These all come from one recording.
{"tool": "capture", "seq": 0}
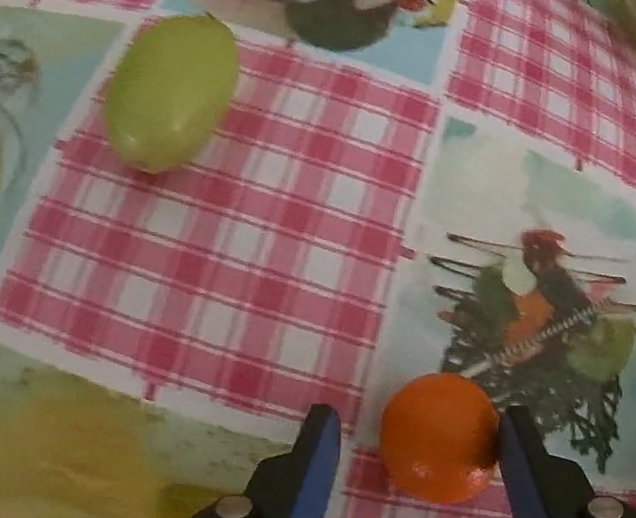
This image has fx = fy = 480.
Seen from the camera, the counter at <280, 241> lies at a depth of 5.8in.
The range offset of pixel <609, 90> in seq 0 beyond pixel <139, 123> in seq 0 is 2.4in.
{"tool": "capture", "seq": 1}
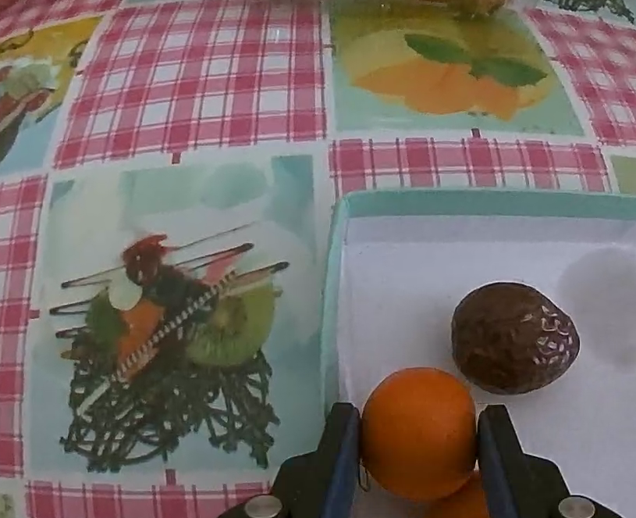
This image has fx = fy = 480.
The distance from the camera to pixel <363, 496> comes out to 5.2in.
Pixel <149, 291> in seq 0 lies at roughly 5.4in from the camera.
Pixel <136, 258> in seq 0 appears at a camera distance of 5.5in.
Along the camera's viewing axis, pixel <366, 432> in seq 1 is 4.4in out.
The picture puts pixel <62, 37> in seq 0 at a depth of 6.2in.
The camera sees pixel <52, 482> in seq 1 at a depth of 5.4in.
